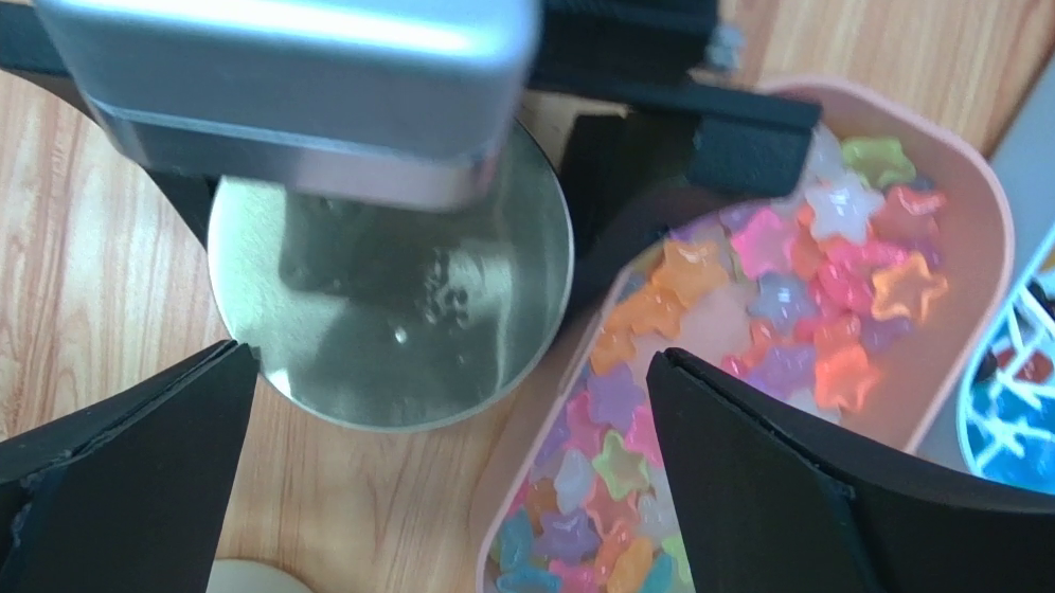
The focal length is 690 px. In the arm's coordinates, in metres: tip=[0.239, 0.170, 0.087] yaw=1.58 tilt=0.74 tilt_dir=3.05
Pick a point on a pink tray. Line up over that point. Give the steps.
Pink tray: at (905, 402)
Going straight down, the gripper lands at: (445, 358)
Offset right in the picture ≈ 0.149 m
Offset up in the picture ≈ -0.030 m
Picture right, in the arm's axes = (cos(yaw), sin(yaw)) = (cos(1.58), sin(1.58)) = (-0.009, 1.000)
Picture up, in the arm's axes = (-sin(yaw), cos(yaw)) = (-1.000, -0.009)
Move = offset right × picture right + offset up × picture up = 0.149 × (-0.009, 1.000) + (-0.030) × (-1.000, -0.009) = (0.029, 0.149) m
Goal = tip + move = (0.239, 0.170) + (0.029, 0.149) = (0.268, 0.319) m
Length of the move = √(0.029² + 0.149²) = 0.152 m
Lined up before the move (within 0.02 m)? 0.152 ≥ 0.02, so no
